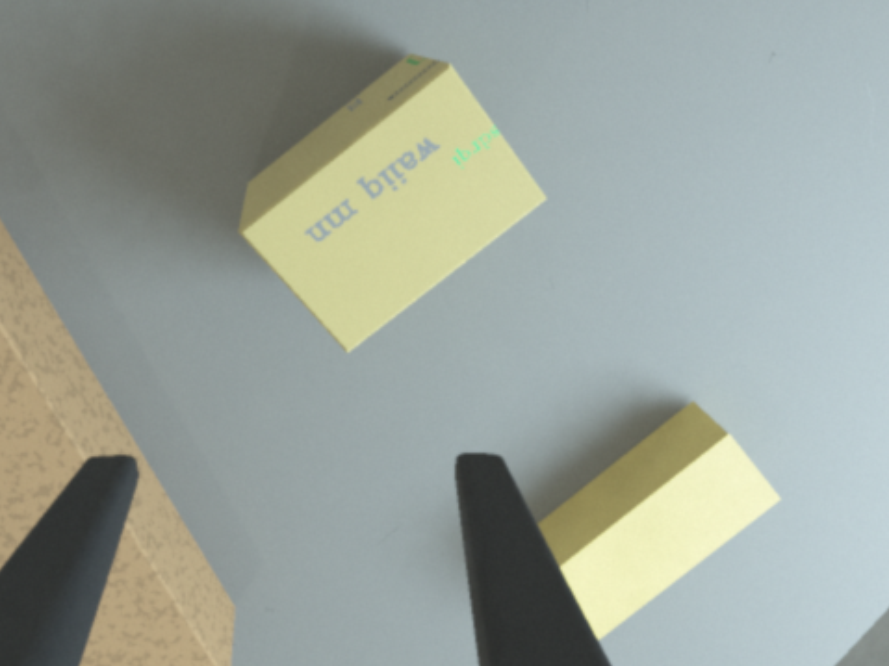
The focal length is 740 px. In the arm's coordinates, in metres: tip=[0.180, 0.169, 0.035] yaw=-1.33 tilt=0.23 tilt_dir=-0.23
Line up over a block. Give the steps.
Block: pixel (654, 516)
Where the gripper would land: (290, 269)
Offset right in the image ≈ 0.134 m
Offset up in the image ≈ -0.115 m
Image right, in the arm's axes = (cos(yaw), sin(yaw)) = (cos(-1.33), sin(-1.33)) = (0.238, -0.971)
Image up, in the arm's axes = (-sin(yaw), cos(yaw)) = (0.971, 0.238)
Move = offset right × image right + offset up × image up = 0.134 × (0.238, -0.971) + (-0.115) × (0.971, 0.238) = (-0.080, -0.157) m
Goal = tip + move = (0.180, 0.169) + (-0.080, -0.157) = (0.100, 0.012) m
Distance to move = √((-0.080)² + (-0.157)²) = 0.176 m
Lined up already (within 0.02 m)? 0.176 ≥ 0.02, so no
